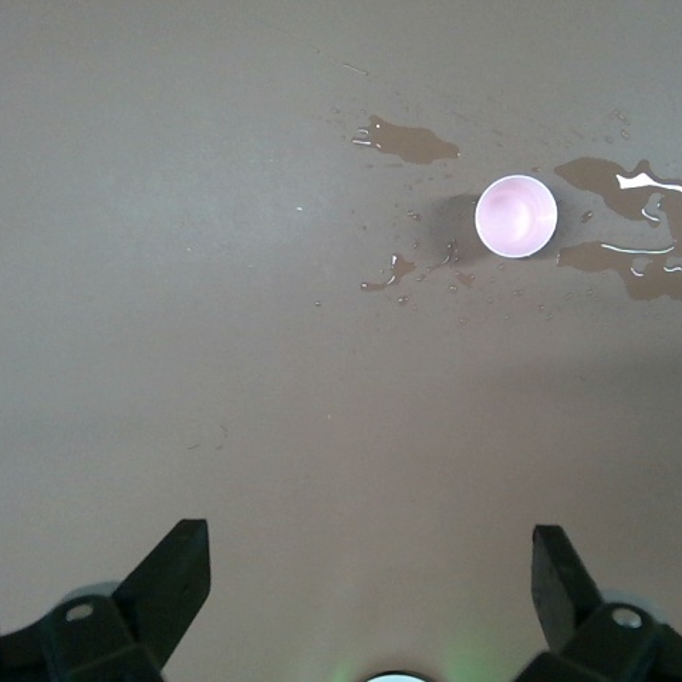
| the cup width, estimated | 8.3 cm |
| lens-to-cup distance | 57.1 cm |
